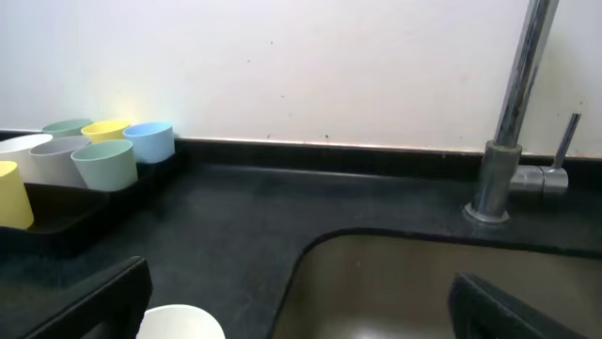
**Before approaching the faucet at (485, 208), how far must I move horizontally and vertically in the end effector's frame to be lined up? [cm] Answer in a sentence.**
It's 23.3cm to the right and 14.9cm down in the gripper's frame.

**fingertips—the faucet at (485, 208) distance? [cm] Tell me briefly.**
Distance from the fingertips to the faucet at (485, 208): 37.7cm.

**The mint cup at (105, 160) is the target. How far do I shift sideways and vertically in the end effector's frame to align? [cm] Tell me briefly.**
You'd move 26.6cm to the left and 10.4cm down.

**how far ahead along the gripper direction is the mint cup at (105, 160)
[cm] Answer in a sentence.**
The approach-axis offset between the TCP and the mint cup at (105, 160) is 29.5cm.

